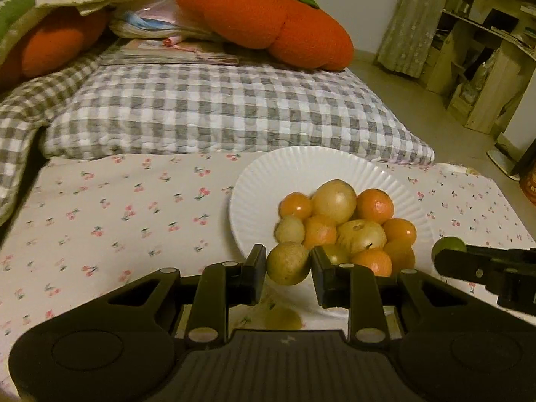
[request] On the image's horizontal axis, does the small green-brown round fruit @ (288, 260) fall left or right of the cherry-print cloth @ (100, 225)?
[reply] right
[request] Based on the image, is the pale yellow fruit @ (335, 199) more than 0.08 meters across? (yes/no)
[reply] no
[request] Judging by depth from the camera, is the small green-brown round fruit @ (288, 260) farther or closer than the pale yellow fruit @ (335, 199)?
[reply] closer
[request] Someone wants to drag the cherry-print cloth @ (100, 225) to the pale yellow fruit @ (335, 199). Do they drag it right or left in the picture?
[reply] right
[request] To get to the pale yellow fruit @ (335, 199), does the small green-brown round fruit @ (288, 260) need to travel up or down in the frame?
[reply] up
[request] Is the small green-brown round fruit @ (288, 260) at a larger or smaller distance from the camera than the cherry-print cloth @ (100, 225)? Say farther or closer.
[reply] closer
